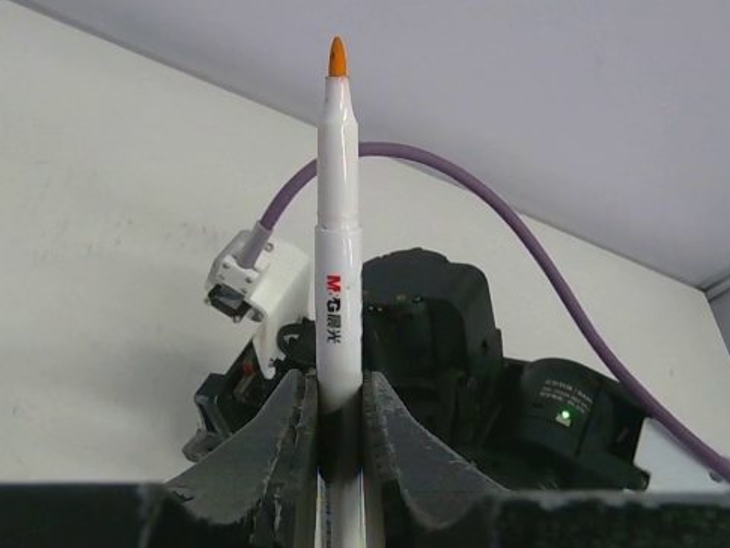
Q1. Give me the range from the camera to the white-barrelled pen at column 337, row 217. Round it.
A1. 12 centimeters

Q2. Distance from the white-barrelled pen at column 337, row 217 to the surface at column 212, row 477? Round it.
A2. 6 centimeters

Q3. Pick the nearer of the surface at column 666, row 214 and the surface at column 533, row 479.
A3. the surface at column 533, row 479

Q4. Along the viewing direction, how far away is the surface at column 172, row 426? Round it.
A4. 45 centimeters

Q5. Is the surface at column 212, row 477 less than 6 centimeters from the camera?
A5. no

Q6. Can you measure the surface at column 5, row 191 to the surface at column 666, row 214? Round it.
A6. 88 centimeters

